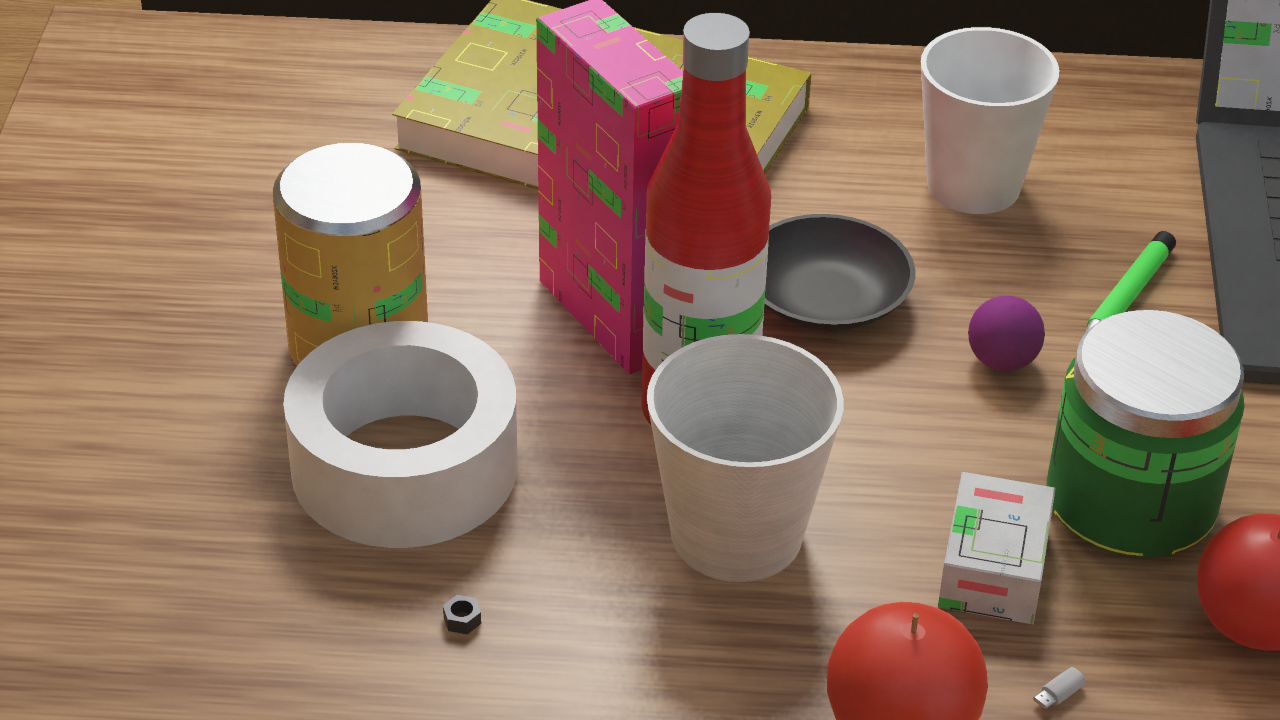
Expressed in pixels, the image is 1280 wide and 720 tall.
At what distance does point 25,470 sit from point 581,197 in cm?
31.2

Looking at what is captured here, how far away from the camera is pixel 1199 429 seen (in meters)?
1.130

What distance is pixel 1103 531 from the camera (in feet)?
3.852

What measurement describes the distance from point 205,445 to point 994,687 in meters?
0.413

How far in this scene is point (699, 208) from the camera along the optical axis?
1145 millimetres

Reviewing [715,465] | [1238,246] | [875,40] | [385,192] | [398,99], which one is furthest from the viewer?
[875,40]

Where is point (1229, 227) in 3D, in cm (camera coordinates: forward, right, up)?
(136.2, 33.0, 7.4)

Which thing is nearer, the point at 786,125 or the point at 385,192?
the point at 385,192

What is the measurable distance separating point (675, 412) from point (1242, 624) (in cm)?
28.1

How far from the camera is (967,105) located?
132.7 cm

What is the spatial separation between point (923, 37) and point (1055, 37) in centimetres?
9.6

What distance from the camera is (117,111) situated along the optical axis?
4.745 feet

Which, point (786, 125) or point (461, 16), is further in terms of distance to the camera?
point (461, 16)

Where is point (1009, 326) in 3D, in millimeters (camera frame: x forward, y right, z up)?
(1259, 191, 17)

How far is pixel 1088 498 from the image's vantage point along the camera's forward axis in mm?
1168

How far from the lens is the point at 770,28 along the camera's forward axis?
5.858 ft

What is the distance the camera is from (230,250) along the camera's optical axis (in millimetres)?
1350

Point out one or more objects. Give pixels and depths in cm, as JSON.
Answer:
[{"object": "nut", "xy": [462, 607], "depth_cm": 114.8}, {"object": "bowl", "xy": [835, 272], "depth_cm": 133.9}]
